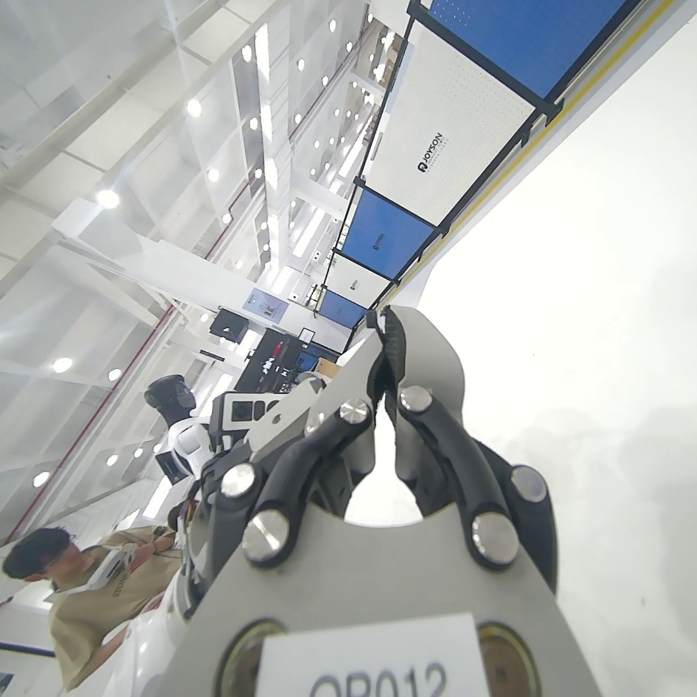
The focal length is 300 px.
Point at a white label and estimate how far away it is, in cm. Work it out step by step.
Location: (431, 657)
Edge pixels: (262, 655), (480, 655)
Apparent size = 480 - 262 = 218 px
True size: about 3.3 cm
Depth = focal length * true size / apparent size = 300 * 3.3 / 218 = 4.5 cm
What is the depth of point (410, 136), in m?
2.357
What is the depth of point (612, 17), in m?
1.471
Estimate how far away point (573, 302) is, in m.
0.244
